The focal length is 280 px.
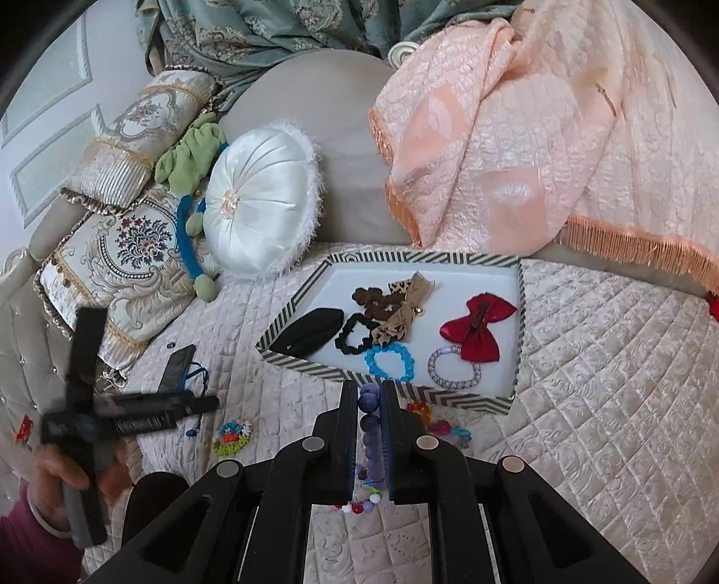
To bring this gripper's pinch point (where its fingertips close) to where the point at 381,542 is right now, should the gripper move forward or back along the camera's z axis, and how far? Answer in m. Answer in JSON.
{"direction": "forward", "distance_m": 0.049}

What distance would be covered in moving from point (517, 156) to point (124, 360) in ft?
3.031

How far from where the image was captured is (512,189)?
0.334 metres

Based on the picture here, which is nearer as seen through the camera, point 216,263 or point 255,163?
point 255,163

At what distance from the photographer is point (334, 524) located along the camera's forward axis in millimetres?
200

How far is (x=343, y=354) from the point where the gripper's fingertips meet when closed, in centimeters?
22.8

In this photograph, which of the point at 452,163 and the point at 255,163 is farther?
the point at 255,163

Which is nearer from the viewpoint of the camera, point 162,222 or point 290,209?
point 290,209

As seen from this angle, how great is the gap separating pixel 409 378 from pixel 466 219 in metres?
0.292

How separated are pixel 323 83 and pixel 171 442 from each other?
2.441 feet

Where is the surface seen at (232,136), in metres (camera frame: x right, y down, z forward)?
(-0.401, -0.565, 0.656)

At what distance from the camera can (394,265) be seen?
17.79 inches

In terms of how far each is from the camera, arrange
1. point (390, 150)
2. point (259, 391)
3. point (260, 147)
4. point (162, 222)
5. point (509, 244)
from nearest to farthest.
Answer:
point (259, 391) → point (509, 244) → point (390, 150) → point (260, 147) → point (162, 222)

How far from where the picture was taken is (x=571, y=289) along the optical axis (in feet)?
1.041

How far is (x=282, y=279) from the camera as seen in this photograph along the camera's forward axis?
56.9cm

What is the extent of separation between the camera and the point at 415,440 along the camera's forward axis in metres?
0.075

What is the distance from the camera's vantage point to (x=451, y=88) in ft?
1.012

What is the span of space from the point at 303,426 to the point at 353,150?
50.6 cm

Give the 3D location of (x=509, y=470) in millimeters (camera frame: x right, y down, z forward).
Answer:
(38, 39, 56)

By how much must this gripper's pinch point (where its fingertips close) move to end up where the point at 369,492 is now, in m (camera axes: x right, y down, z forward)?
(0.006, 0.121, 0.088)

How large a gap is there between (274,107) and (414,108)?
39.3 cm

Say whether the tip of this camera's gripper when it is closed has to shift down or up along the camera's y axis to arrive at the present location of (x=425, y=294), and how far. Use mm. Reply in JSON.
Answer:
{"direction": "up", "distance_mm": 69}

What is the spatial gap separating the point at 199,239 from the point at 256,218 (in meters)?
0.284

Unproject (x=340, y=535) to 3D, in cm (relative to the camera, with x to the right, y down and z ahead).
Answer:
(-1.9, 19.1, 19.0)

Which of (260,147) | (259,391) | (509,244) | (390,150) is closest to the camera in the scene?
(259,391)

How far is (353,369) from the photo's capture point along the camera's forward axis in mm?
332

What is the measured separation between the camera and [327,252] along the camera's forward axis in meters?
0.618
